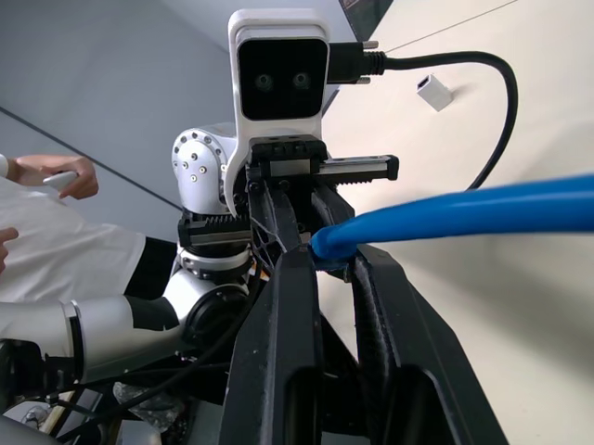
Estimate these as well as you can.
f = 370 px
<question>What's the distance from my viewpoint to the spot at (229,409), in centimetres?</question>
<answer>roughly 5.6 cm</answer>
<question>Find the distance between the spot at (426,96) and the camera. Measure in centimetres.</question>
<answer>roughly 37.6 cm</answer>
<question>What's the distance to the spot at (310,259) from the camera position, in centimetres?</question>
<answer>roughly 8.5 cm</answer>
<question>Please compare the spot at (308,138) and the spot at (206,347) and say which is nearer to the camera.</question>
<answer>the spot at (308,138)</answer>
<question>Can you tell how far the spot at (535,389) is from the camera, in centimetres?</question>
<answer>roughly 18.5 cm</answer>
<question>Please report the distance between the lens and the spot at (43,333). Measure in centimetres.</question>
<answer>roughly 27.0 cm</answer>
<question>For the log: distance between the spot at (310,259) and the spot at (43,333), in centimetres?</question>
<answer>roughly 27.5 cm</answer>
